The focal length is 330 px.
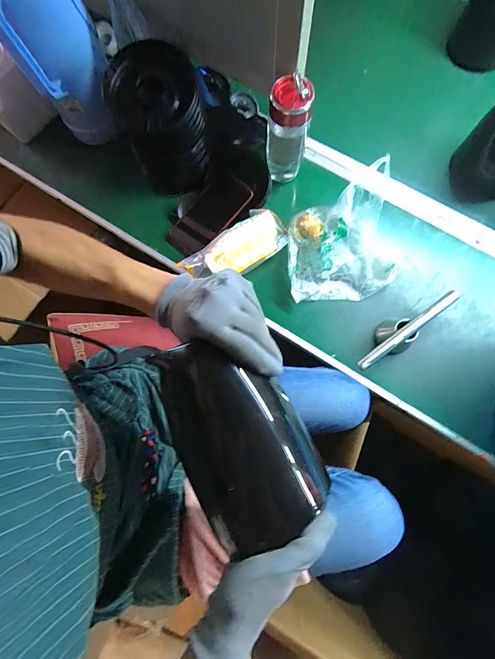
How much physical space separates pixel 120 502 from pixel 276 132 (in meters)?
0.610

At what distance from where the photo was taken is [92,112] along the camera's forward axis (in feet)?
1.948

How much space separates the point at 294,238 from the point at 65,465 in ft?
1.580

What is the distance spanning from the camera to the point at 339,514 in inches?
16.79

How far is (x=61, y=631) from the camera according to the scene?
9.41 inches

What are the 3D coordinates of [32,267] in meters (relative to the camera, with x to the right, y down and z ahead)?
(-0.234, -0.068, 0.354)

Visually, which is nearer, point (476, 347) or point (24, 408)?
point (24, 408)

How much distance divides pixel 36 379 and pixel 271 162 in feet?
1.800

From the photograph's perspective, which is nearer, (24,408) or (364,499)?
(24,408)

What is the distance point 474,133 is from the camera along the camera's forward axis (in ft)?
1.987

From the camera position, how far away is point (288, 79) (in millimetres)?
494

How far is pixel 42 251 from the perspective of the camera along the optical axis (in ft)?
1.110

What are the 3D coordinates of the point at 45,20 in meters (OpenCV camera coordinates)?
(-0.283, -0.434, 0.457)

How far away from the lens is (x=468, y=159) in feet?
2.050

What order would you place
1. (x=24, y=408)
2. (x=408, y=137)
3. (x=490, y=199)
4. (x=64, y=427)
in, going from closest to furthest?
(x=24, y=408) → (x=64, y=427) → (x=490, y=199) → (x=408, y=137)

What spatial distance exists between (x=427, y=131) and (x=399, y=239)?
495mm

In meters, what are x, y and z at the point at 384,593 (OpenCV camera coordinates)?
(0.312, 0.602, 0.743)

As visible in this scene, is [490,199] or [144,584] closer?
[144,584]

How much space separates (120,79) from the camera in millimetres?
520

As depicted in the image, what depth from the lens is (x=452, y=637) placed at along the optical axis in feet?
2.109

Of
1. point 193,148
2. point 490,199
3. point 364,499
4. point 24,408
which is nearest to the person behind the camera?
point 24,408

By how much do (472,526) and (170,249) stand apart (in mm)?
905

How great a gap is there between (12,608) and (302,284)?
51.4cm
